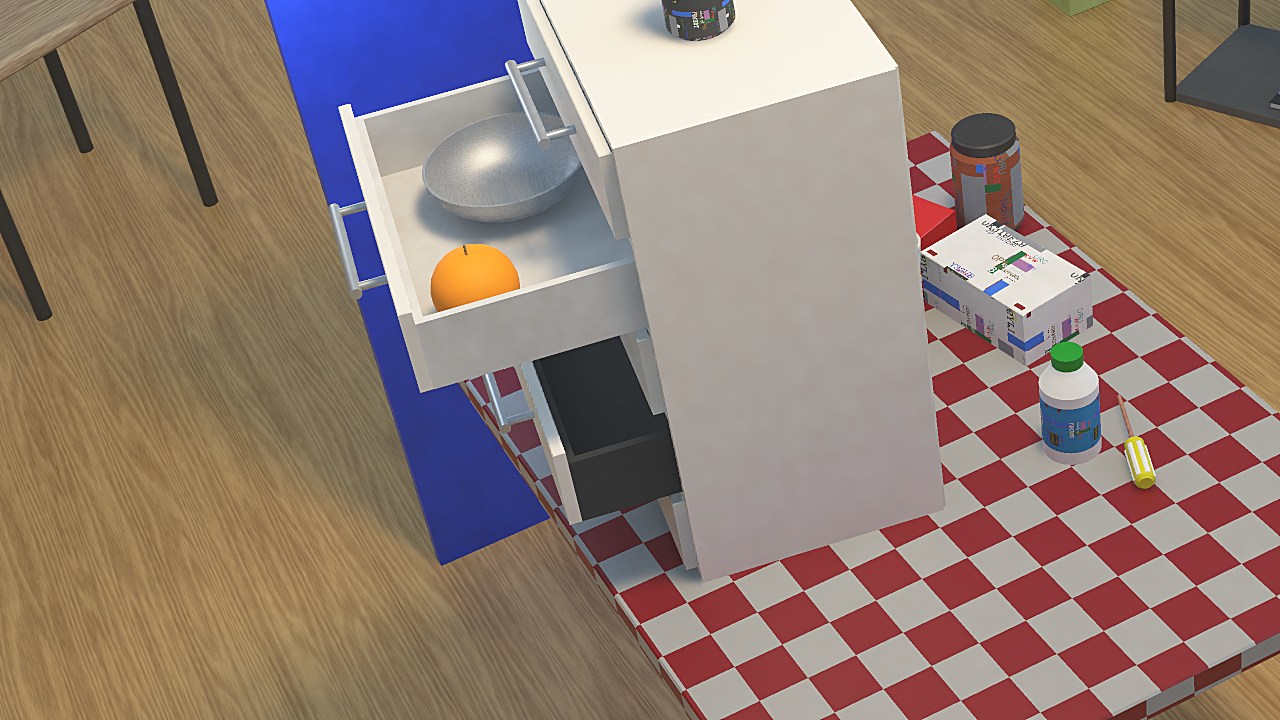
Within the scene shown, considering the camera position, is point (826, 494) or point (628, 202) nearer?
point (628, 202)

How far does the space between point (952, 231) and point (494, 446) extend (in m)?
0.87

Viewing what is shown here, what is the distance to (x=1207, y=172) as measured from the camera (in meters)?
3.51

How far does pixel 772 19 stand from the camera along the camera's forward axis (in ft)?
6.15

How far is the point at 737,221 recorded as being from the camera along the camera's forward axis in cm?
182.7

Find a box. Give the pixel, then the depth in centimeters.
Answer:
[1007, 289], 221.9 centimeters

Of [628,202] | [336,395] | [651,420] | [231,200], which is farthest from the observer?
[231,200]

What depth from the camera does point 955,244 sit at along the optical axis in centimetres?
229.4

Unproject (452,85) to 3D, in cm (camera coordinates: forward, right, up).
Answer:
(268.6, -23.1, 33.8)

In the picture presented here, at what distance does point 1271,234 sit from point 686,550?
1651mm

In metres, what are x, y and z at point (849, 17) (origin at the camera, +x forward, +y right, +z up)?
(1.857, 0.179, 0.292)

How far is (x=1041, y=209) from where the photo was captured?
350.7 centimetres

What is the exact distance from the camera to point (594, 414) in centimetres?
210.8

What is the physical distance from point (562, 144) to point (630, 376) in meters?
0.24

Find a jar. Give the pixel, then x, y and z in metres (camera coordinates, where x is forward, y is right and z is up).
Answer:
(987, 170), at (2.339, 0.373, 0.203)

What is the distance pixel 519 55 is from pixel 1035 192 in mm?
1161

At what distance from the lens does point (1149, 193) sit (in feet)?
11.46

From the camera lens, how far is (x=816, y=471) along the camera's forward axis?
79.19 inches

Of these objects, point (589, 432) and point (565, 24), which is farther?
point (589, 432)
